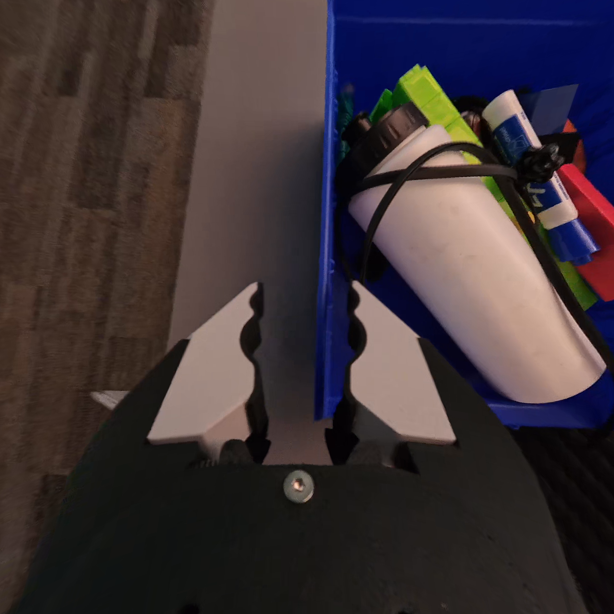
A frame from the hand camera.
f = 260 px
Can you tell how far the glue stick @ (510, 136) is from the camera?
16.8 centimetres from the camera.
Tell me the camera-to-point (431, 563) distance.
Maybe 4.1 centimetres.
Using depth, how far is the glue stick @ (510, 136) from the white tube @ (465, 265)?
Estimated: 9.6 centimetres.
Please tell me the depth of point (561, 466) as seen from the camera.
Its depth is about 20.5 centimetres.
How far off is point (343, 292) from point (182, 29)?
Around 162.5 centimetres.
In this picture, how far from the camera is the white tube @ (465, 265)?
It's roughly 15.3 centimetres from the lens.
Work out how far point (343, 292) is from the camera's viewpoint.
Around 22.6 centimetres.
